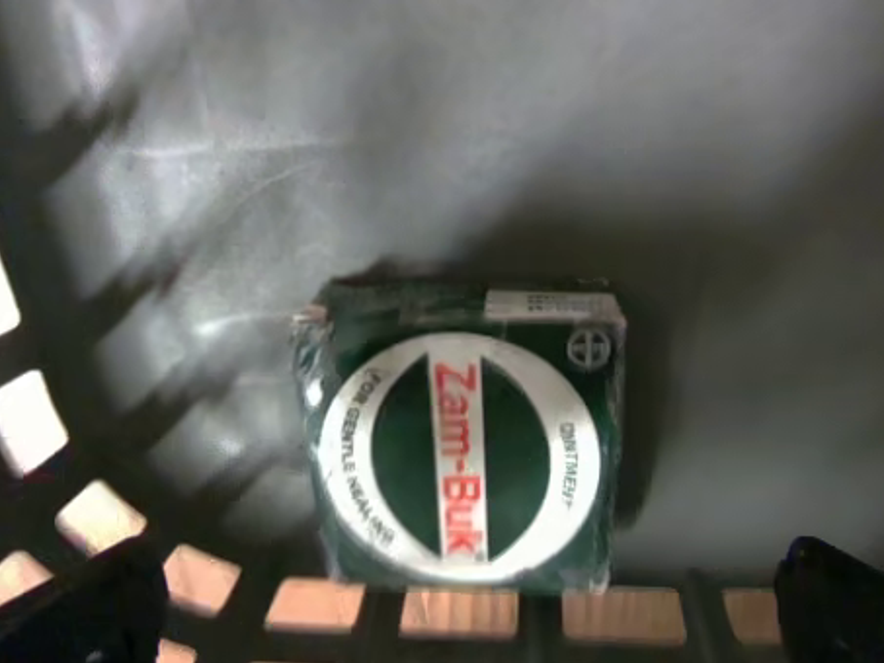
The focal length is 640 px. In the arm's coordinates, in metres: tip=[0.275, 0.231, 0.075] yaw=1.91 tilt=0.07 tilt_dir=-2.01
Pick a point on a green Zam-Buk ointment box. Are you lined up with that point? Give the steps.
Green Zam-Buk ointment box: at (465, 433)
Spot straight below the gripper: (469, 457)
Offset right in the image ≈ -0.001 m
Offset up in the image ≈ 0.005 m
Image right, in the arm's axes = (cos(yaw), sin(yaw)) = (cos(1.91), sin(1.91)) = (-0.333, 0.943)
Image up, in the arm's axes = (-sin(yaw), cos(yaw)) = (-0.943, -0.333)
Move = offset right × image right + offset up × image up = -0.001 × (-0.333, 0.943) + 0.005 × (-0.943, -0.333) = (-0.004, -0.003) m
New position = tip + move = (0.275, 0.231) + (-0.004, -0.003) = (0.271, 0.228) m
Length of the move = √((-0.004)² + (-0.003)²) = 0.005 m
Lined up (within 0.02 m)? 0.005 < 0.02, so yes
